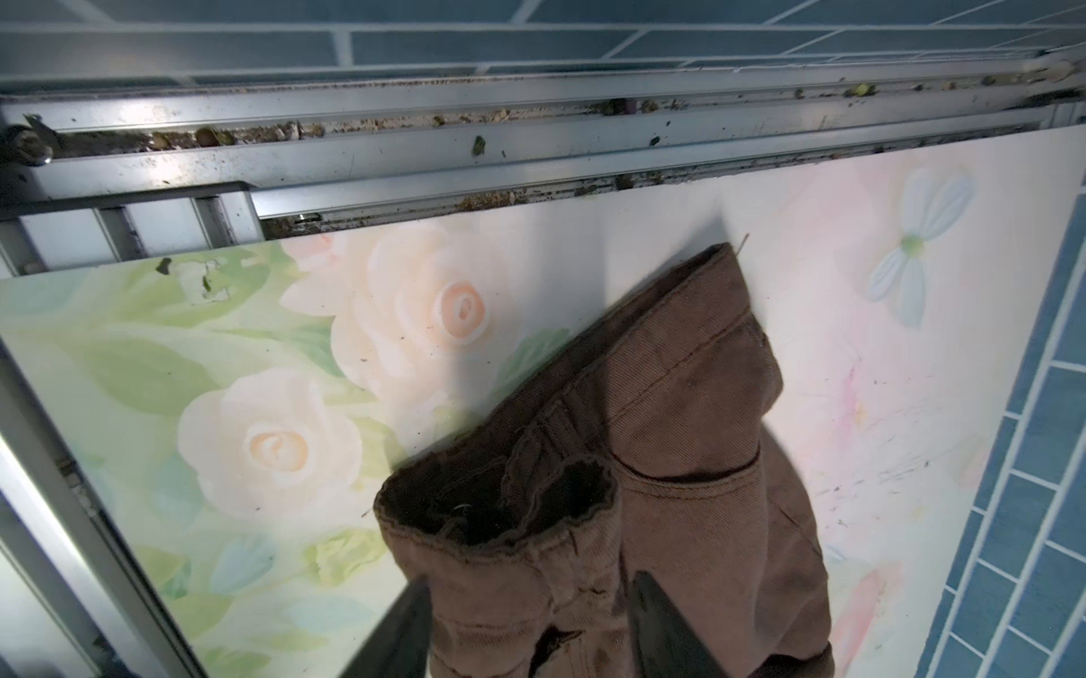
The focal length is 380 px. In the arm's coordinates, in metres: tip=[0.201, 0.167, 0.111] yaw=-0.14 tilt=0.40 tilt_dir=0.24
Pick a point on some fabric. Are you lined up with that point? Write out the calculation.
Fabric: at (714, 526)
Spot straight below the gripper: (446, 408)
Gap right in the image ≈ 0.138 m
Gap up in the image ≈ -0.070 m
Image right, in the arm's axes = (cos(yaw), sin(yaw)) = (cos(-0.14), sin(-0.14)) = (0.990, -0.140)
Image up, in the arm's axes = (-sin(yaw), cos(yaw)) = (0.140, 0.990)
Move = gap right · image right + gap up · image up = 0.138 · (0.990, -0.140) + (-0.070) · (0.140, 0.990) = (0.127, -0.089) m
Target = tip + move = (0.201, 0.167) + (0.127, -0.089) = (0.328, 0.078) m
Distance to move = √(0.127² + (-0.089)²) = 0.155 m
Lined up (within 0.02 m)? 0.155 ≥ 0.02, so no
